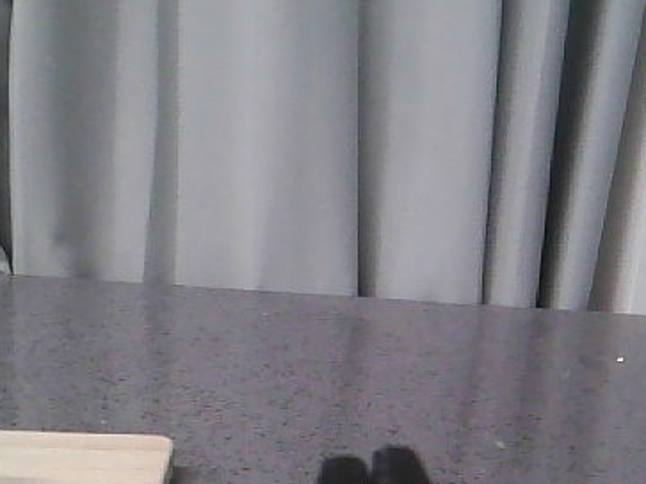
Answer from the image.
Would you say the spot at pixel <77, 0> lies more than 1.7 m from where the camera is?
No.
